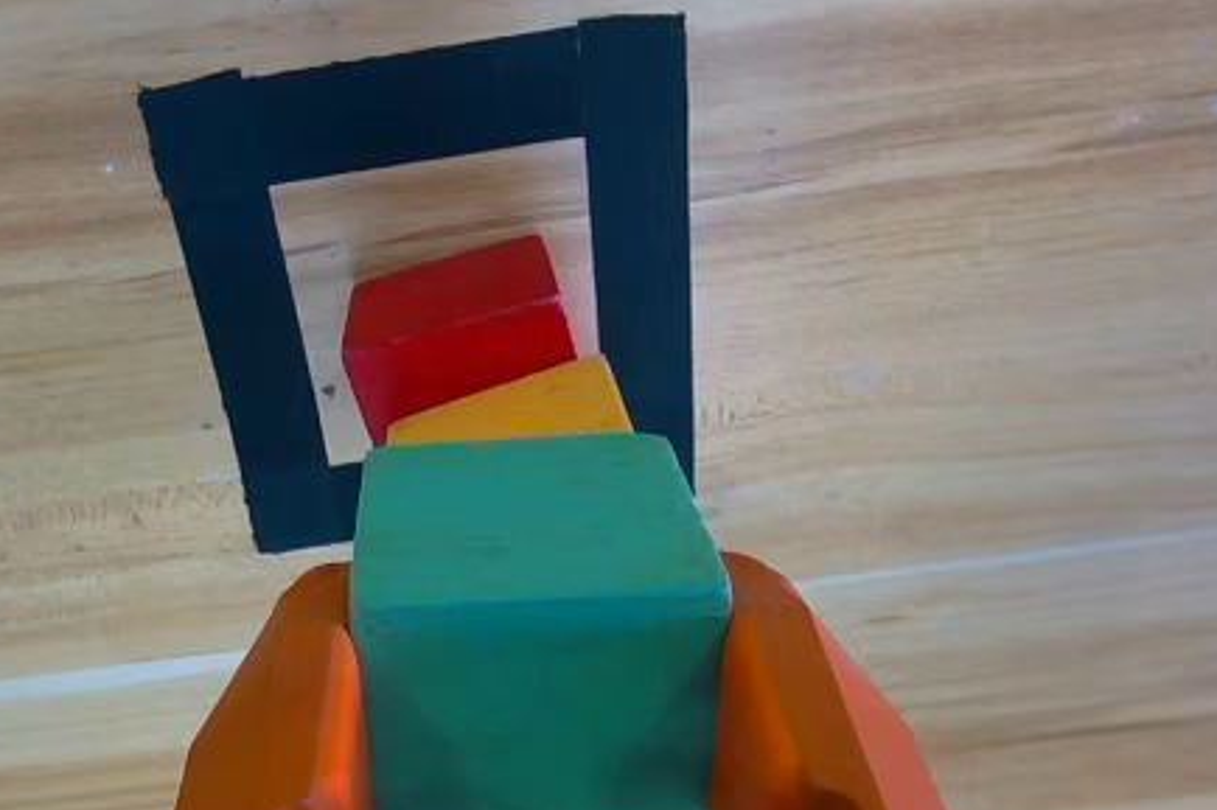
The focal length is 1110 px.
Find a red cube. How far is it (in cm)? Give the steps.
Position in the image: (444, 332)
Opposite edges: (349, 370), (560, 300)
Size in pixels = √((560 − 349)² + (370 − 300)²) = 222 px
Real size ≈ 3.8 cm
Depth = focal length × real size / size in pixels = 1110 × 3.8 / 222 = 19.0 cm
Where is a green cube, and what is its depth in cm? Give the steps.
Position in the image: (542, 598)
Opposite edges: (362, 664), (720, 644)
Size in pixels = √((720 − 362)² + (664 − 644)²) = 359 px
Real size ≈ 3.9 cm
Depth = focal length × real size / size in pixels = 1110 × 3.9 / 359 = 12.1 cm
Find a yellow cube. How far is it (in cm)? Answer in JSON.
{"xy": [567, 402], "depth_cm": 17.9}
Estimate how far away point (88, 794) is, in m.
0.296
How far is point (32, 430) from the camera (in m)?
0.241
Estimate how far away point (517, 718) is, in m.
0.125
